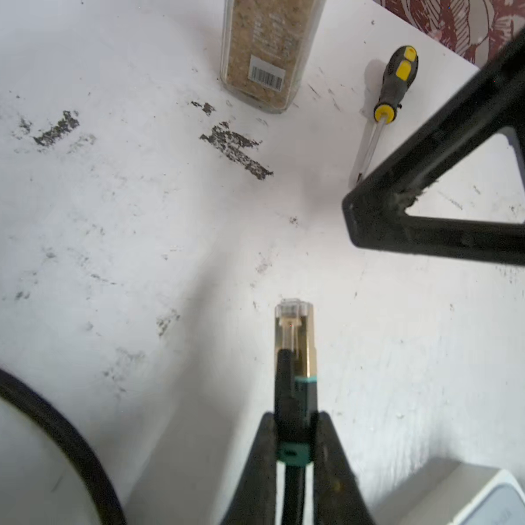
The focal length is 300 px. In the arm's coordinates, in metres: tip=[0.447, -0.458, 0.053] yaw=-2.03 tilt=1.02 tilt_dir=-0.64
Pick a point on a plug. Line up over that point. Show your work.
Plug: at (294, 331)
Where the gripper would land: (291, 426)
Gap right in the image ~ -0.003 m
Gap up in the image ~ 0.023 m
Image right, in the arm's axes = (cos(yaw), sin(yaw)) = (cos(-2.03), sin(-2.03)) = (-0.443, -0.896)
Image up, in the arm's axes = (-sin(yaw), cos(yaw)) = (0.896, -0.443)
Move = gap right * image right + gap up * image up = -0.003 * (-0.443, -0.896) + 0.023 * (0.896, -0.443) = (0.022, -0.008) m
Target = tip + move = (0.447, -0.458) + (0.022, -0.008) = (0.469, -0.466) m
Distance to move = sqrt(0.022**2 + (-0.008)**2) = 0.023 m
Lined up to begin with (within 0.02 m)? 0.023 >= 0.02, so no
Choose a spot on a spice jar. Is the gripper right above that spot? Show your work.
Spice jar: at (266, 49)
Where the gripper would land: (291, 426)
Gap right in the image ~ -0.017 m
Gap up in the image ~ 0.179 m
Image right, in the arm's axes = (cos(yaw), sin(yaw)) = (cos(-2.03), sin(-2.03)) = (-0.443, -0.896)
Image up, in the arm's axes = (-sin(yaw), cos(yaw)) = (0.896, -0.443)
Move = gap right * image right + gap up * image up = -0.017 * (-0.443, -0.896) + 0.179 * (0.896, -0.443) = (0.168, -0.064) m
Target = tip + move = (0.447, -0.458) + (0.168, -0.064) = (0.615, -0.522) m
Distance to move = sqrt(0.168**2 + (-0.064)**2) = 0.180 m
Lined up (within 0.02 m)? 0.180 >= 0.02, so no
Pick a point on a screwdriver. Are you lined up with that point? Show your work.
Screwdriver: at (389, 99)
Where the gripper would land: (291, 426)
Gap right in the image ~ 0.083 m
Gap up in the image ~ 0.207 m
Image right, in the arm's axes = (cos(yaw), sin(yaw)) = (cos(-2.03), sin(-2.03)) = (-0.443, -0.896)
Image up, in the arm's axes = (-sin(yaw), cos(yaw)) = (0.896, -0.443)
Move = gap right * image right + gap up * image up = 0.083 * (-0.443, -0.896) + 0.207 * (0.896, -0.443) = (0.149, -0.166) m
Target = tip + move = (0.447, -0.458) + (0.149, -0.166) = (0.596, -0.624) m
Distance to move = sqrt(0.149**2 + (-0.166)**2) = 0.223 m
Lined up (within 0.02 m)? 0.223 >= 0.02, so no
